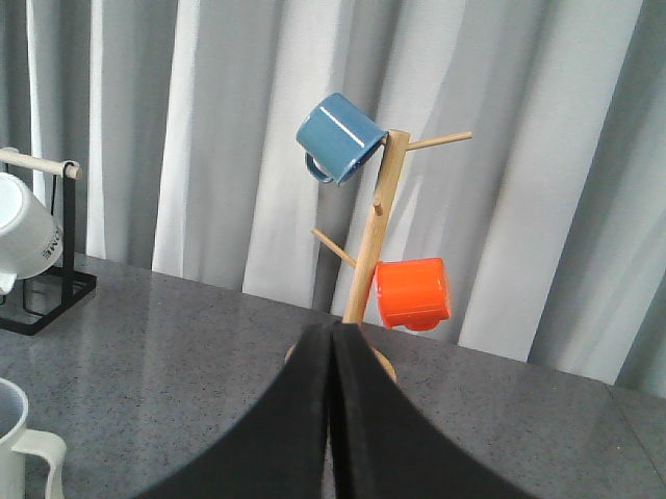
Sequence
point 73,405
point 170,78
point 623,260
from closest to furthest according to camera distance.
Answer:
point 73,405, point 623,260, point 170,78

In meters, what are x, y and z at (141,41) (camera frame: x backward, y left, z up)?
(-0.663, 0.242, 0.252)

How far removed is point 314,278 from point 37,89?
43.6 centimetres

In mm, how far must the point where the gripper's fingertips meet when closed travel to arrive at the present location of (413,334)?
611

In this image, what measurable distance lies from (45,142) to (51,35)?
13.8 centimetres

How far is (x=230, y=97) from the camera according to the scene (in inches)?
26.27

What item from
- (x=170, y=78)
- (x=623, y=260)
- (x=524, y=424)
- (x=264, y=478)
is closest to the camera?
(x=264, y=478)

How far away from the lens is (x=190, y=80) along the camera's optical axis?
2.075ft

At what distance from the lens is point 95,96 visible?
65.9 cm

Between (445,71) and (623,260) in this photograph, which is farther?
(623,260)

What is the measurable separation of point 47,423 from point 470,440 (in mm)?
403

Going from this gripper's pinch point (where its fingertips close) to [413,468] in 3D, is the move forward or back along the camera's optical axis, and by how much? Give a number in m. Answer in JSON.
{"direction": "back", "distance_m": 0.057}

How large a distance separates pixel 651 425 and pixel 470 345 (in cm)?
22.6

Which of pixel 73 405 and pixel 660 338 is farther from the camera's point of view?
pixel 660 338

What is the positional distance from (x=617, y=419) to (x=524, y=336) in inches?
5.44

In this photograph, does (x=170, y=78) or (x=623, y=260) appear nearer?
(x=623, y=260)

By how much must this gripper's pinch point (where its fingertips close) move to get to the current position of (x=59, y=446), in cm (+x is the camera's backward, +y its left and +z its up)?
(-22.0, 17.8, -10.4)

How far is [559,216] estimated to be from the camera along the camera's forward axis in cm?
61.4

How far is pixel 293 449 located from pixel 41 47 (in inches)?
29.02

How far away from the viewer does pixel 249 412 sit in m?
0.078

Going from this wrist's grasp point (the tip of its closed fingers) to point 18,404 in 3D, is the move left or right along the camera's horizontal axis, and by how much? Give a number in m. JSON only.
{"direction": "left", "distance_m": 0.212}

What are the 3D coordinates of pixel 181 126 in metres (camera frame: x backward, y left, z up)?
(-0.656, 0.189, 0.142)

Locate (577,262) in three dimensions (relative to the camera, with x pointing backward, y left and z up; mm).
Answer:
(-660, -316, -32)

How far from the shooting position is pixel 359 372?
0.288 feet

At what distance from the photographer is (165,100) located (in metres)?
0.686

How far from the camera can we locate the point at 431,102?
1.945 feet

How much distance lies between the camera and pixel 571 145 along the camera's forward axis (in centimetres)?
58.9
